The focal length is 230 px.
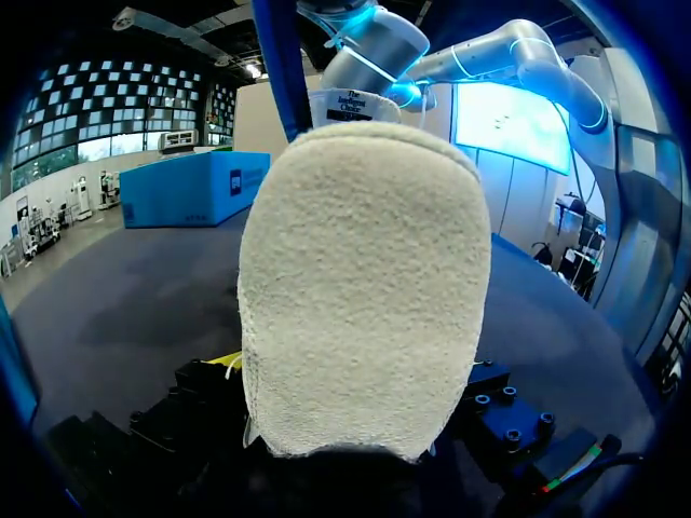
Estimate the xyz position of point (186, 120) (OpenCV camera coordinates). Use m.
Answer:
(-4.021, -3.692, 3.915)

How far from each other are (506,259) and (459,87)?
202.2cm

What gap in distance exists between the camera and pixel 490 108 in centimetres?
127.3

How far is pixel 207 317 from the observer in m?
0.161

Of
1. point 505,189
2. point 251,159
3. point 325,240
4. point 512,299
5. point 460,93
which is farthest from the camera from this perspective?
point 505,189

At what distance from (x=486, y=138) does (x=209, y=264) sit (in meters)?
2.074

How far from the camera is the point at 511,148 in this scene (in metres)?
1.298

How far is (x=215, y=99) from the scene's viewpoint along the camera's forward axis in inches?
155.33

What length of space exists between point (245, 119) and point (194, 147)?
4.759ft

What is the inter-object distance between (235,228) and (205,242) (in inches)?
2.96

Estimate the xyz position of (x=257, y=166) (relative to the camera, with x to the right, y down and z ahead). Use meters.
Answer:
(-0.233, -0.265, 0.548)

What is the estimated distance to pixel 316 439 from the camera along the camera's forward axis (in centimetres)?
4.5

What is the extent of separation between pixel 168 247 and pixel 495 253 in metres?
0.562

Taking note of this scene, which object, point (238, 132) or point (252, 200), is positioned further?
point (238, 132)

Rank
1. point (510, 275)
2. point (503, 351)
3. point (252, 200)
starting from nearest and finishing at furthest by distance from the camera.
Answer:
1. point (503, 351)
2. point (510, 275)
3. point (252, 200)

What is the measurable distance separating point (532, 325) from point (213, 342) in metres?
0.293

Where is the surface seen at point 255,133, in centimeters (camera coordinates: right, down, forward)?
(-101.2, -150.9, 217.3)

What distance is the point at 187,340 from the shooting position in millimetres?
134

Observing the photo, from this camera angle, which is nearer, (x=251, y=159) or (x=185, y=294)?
(x=185, y=294)

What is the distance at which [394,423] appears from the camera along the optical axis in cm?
4.5

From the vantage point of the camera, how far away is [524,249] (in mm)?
2099

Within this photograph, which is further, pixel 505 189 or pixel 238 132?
pixel 238 132

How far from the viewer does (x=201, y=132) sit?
4192 millimetres
